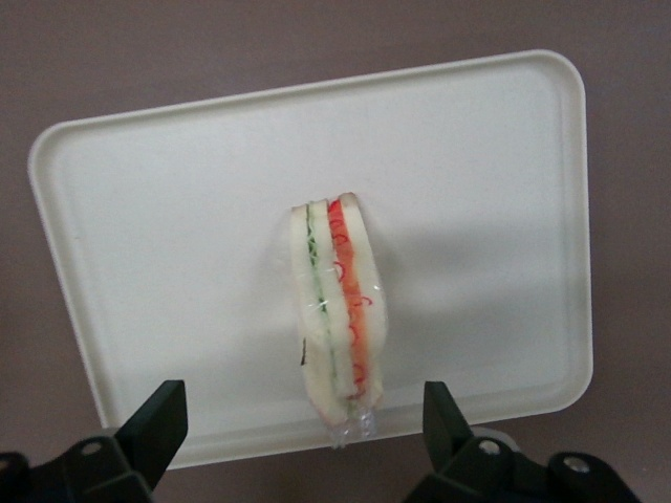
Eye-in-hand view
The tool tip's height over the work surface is 5.6 inches.
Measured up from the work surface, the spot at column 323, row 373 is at 2.9 inches.
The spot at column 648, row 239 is 0.0 inches above the work surface.
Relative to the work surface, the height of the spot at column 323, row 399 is 2.9 inches.
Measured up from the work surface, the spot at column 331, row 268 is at 2.1 inches.
